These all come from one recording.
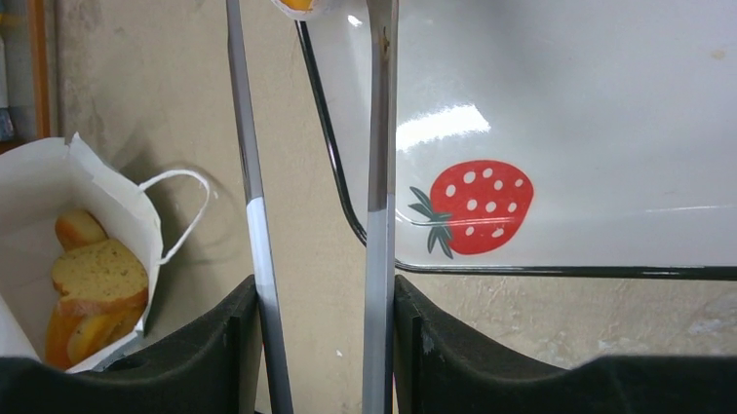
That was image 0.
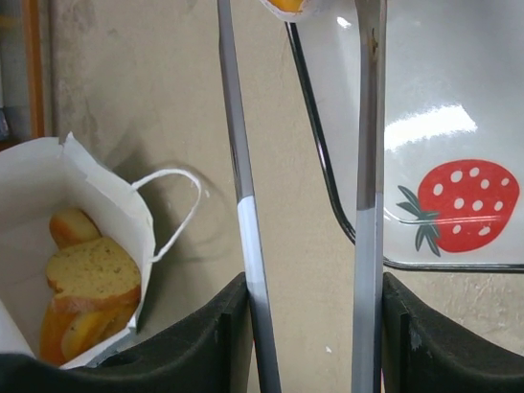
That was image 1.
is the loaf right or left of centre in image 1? left
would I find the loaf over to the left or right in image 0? left
